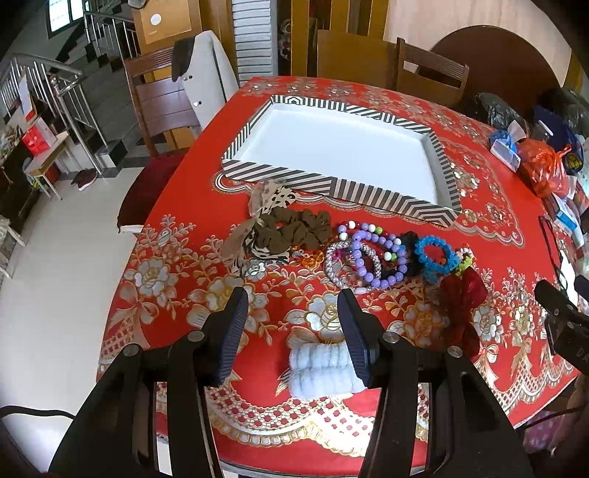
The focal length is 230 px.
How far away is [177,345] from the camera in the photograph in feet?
0.228

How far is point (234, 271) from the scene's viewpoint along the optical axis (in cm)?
22.9

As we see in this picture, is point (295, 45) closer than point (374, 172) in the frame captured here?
No

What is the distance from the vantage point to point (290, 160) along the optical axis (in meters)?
0.321

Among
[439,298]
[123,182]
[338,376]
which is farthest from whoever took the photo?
[123,182]

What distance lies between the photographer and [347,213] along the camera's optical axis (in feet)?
0.899

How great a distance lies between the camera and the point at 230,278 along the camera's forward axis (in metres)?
0.228

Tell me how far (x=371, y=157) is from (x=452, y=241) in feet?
0.595

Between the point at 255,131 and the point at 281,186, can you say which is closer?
the point at 281,186

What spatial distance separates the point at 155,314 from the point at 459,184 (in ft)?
1.631

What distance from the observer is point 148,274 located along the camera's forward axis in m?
0.226

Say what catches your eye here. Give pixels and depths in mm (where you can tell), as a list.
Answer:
- leopard-print ribbon (272, 195): 255 mm
- pale sparkly bangle (335, 268)

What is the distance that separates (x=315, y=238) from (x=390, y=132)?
1.007 ft

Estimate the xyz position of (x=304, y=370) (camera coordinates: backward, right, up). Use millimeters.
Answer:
(-154, 10, -99)

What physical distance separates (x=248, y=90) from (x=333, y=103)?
25.8cm

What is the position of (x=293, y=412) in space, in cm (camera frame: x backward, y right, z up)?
(-16.0, 0.1, -15.3)

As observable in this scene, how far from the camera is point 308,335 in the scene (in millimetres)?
199

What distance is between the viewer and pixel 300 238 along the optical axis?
0.228 m
